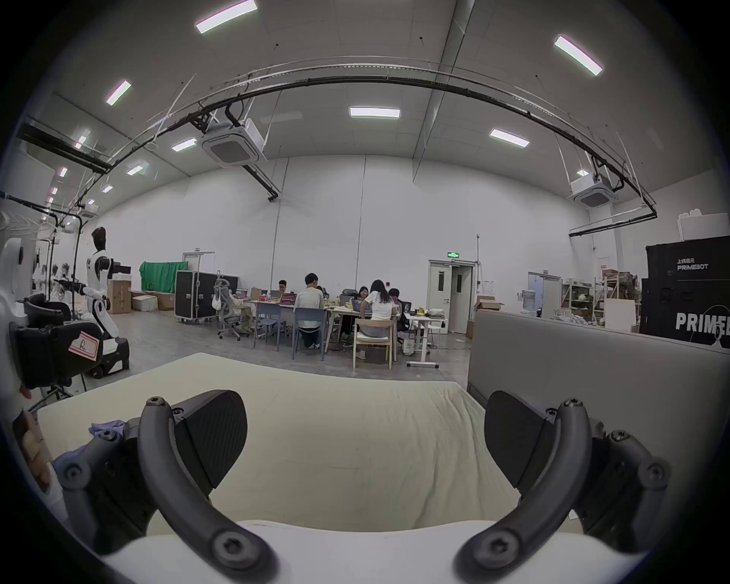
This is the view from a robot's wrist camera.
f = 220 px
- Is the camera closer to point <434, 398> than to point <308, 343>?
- Yes
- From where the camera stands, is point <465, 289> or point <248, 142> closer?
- Point <248, 142>
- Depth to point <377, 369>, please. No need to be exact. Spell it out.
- Two hundred ninety-two centimetres
